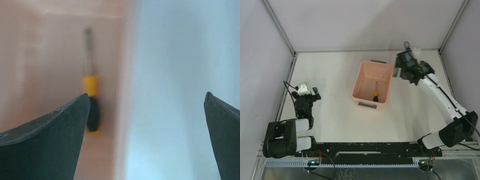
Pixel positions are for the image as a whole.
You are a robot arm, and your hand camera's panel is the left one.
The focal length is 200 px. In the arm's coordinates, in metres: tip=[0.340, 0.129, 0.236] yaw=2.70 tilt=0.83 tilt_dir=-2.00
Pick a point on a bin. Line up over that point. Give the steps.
Bin: at (6, 56)
Going straight down, the gripper lands at: (148, 77)
Gap right in the image: about -0.219 m
Gap up in the image: about 0.036 m
Image right, in the arm's axes = (cos(yaw), sin(yaw)) = (cos(2.70), sin(2.70)) = (-0.904, 0.427)
Image up, in the arm's axes = (-sin(yaw), cos(yaw)) = (-0.427, -0.904)
Move = gap right * image right + gap up * image up = -0.219 * (-0.904, 0.427) + 0.036 * (-0.427, -0.904) = (0.183, -0.126) m
Goal = tip + move = (0.340, 0.129) + (0.183, -0.126) = (0.523, 0.003) m
Length of the move = sqrt(0.183^2 + (-0.126)^2) = 0.222 m
Lined up to begin with (within 0.02 m)? 0.222 >= 0.02, so no
